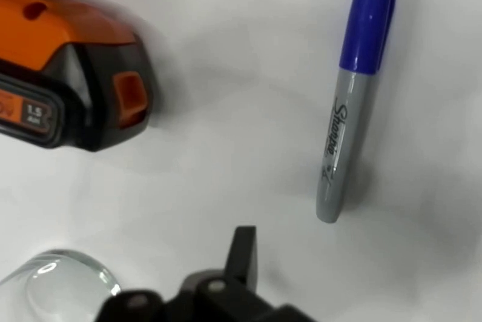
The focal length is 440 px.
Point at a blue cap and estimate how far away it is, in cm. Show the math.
Position in the image: (373, 6)
Endpoints: (349, 16), (389, 26)
Size in the image = sqrt((389 - 349)^2 + (26 - 16)^2) = 41 px
Real size: about 2.0 cm
Depth = focal length * real size / size in the image = 440 * 2.0 / 41 = 21.5 cm
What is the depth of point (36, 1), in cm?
18.0
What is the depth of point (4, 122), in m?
0.181
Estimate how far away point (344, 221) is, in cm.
25.7
